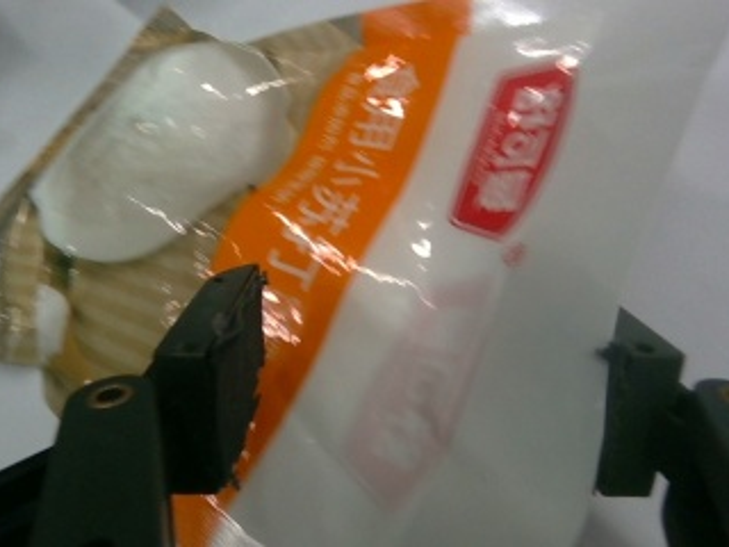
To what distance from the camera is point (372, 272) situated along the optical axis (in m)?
0.116

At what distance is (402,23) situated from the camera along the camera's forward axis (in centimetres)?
14.8

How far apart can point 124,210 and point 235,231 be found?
3.7 cm

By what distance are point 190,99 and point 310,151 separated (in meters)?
0.047

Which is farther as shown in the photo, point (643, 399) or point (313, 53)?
point (313, 53)

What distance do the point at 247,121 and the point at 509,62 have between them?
7.5 centimetres

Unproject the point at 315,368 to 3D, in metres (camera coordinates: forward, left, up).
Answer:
(0.101, 0.010, -0.019)

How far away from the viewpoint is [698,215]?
0.132 metres

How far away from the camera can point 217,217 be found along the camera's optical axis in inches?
5.20

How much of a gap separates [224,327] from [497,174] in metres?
0.069

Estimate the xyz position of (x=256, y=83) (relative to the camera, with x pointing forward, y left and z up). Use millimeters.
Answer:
(155, 34, 60)

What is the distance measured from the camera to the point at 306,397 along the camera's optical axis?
0.097 meters

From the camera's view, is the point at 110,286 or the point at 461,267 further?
the point at 110,286

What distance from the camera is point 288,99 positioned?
151mm

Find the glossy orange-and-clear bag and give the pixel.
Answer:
(367,229)

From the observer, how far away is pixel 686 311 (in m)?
0.121

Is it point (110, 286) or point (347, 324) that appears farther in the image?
point (110, 286)

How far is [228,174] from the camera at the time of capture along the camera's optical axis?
0.138m
